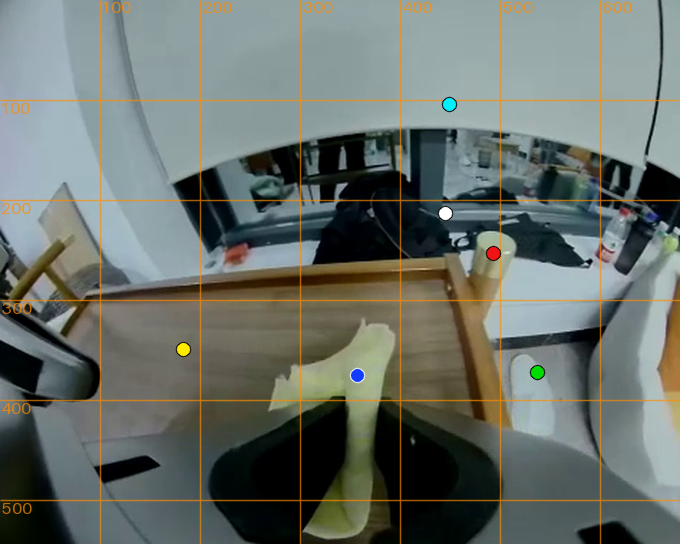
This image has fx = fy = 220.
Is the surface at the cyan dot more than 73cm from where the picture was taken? no
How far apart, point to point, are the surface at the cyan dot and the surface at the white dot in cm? approx. 38.1cm
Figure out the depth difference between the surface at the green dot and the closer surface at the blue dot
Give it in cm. approx. 48.2cm
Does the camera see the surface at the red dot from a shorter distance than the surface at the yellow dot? yes
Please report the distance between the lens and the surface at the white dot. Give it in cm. approx. 73.0cm
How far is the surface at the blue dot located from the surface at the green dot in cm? approx. 93.4cm
